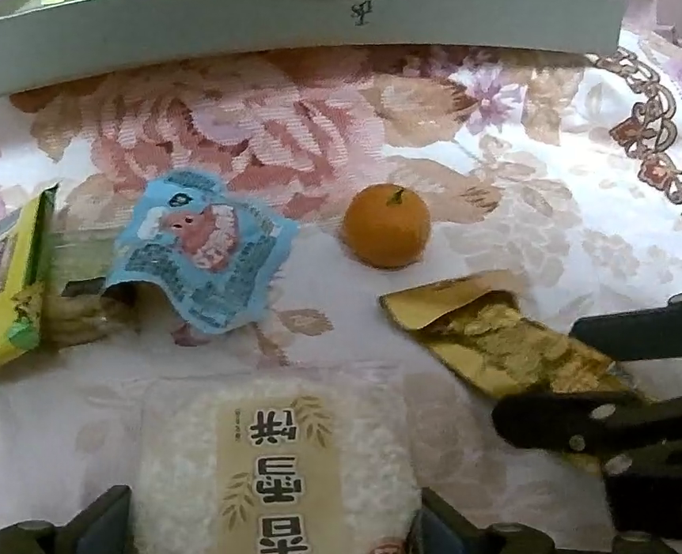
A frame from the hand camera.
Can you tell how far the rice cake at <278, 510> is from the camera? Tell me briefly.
4.9 inches, roughly.
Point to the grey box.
<289, 32>
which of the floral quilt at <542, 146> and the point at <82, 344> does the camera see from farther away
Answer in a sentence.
The more distant is the floral quilt at <542, 146>.
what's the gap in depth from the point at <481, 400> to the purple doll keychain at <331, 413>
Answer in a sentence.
No purple doll keychain in view, so I can't say.
